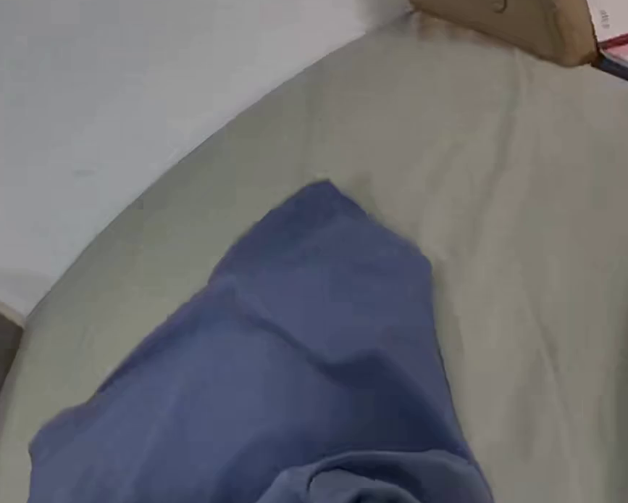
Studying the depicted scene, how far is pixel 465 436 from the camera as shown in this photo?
220mm

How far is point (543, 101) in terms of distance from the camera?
400mm

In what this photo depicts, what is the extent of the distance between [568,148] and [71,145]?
1081 mm

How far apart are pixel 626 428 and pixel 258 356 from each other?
29.1 cm

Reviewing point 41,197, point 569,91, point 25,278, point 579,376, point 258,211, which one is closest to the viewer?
point 579,376

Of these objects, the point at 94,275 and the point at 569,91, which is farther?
the point at 94,275

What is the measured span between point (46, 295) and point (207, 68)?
33.73 inches

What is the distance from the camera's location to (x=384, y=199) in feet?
1.39

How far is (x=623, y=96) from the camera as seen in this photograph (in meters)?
0.34

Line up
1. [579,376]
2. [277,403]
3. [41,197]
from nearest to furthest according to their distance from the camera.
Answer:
[579,376] < [277,403] < [41,197]

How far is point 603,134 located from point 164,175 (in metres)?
0.97

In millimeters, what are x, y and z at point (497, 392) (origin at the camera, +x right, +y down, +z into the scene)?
(115, 84, 228)

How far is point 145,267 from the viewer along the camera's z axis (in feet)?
2.26

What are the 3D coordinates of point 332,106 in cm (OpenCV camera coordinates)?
(3.0, -24.6, 67.9)

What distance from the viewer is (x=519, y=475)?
18.6 cm

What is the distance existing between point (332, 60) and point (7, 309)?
126.9cm

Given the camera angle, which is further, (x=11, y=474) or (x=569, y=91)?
(x=11, y=474)

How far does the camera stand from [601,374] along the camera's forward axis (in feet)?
0.65

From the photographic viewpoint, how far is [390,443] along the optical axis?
230mm

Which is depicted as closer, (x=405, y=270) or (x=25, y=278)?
(x=405, y=270)

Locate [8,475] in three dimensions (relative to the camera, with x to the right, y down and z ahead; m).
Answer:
(-0.611, 0.391, 0.574)

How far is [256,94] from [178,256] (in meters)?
0.54

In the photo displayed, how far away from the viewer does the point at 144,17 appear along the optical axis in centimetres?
83.0
